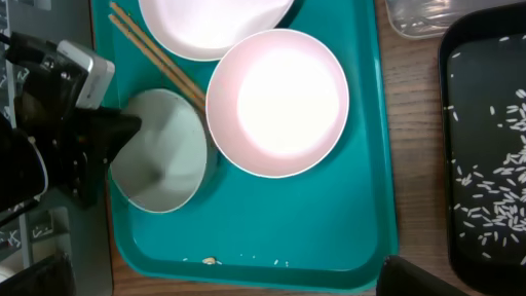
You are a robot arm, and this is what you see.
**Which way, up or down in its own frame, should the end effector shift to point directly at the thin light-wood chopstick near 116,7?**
It's up in the gripper's frame.

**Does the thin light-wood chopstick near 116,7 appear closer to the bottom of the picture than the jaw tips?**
No.

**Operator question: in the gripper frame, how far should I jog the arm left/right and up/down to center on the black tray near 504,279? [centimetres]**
Shift 20.3 centimetres right and 11.3 centimetres down.

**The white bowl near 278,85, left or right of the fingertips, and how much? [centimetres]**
Probably 4.9 centimetres right.

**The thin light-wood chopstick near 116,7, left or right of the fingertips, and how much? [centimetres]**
Probably 13.2 centimetres left.

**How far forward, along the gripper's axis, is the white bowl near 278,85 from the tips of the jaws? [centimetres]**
Something like 23.4 centimetres.

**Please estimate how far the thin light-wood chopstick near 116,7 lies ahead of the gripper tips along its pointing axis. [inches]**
Around 14.2 inches forward.

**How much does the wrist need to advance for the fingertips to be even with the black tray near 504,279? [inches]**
I'd say 4.3 inches.

